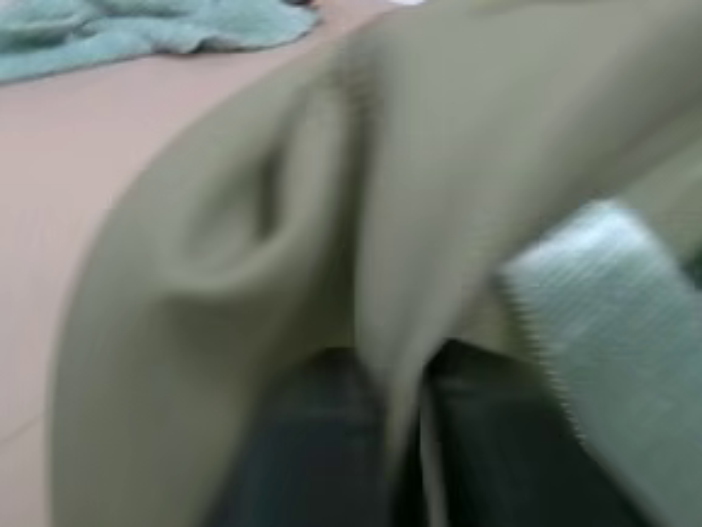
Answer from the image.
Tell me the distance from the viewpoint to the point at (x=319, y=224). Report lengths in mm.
100 mm

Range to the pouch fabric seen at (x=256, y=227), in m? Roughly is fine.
0.11 m

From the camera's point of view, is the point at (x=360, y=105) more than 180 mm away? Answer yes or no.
no

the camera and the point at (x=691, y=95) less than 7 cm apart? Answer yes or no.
no

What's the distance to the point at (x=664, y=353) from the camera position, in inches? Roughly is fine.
4 in

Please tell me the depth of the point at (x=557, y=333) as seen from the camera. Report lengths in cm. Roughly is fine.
10 cm

